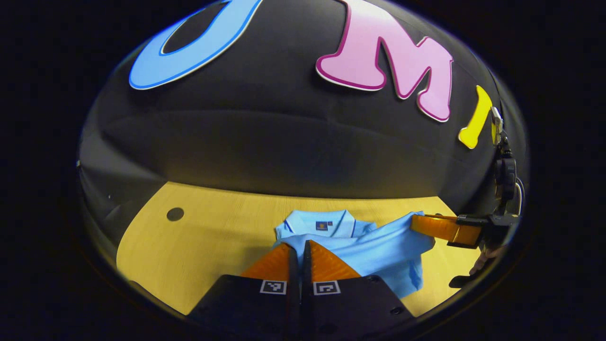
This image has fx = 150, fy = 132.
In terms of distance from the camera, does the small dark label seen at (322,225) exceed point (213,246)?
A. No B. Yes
B
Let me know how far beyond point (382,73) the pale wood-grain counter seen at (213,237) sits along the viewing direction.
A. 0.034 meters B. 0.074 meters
B
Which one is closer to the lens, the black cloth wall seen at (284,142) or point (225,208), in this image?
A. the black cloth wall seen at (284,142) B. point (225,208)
A
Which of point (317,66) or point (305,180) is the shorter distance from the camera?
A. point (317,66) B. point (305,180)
A
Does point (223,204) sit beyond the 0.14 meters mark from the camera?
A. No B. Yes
B
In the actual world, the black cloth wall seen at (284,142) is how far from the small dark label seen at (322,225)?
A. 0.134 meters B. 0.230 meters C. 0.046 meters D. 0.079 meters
B
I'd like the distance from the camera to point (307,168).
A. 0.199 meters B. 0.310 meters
B
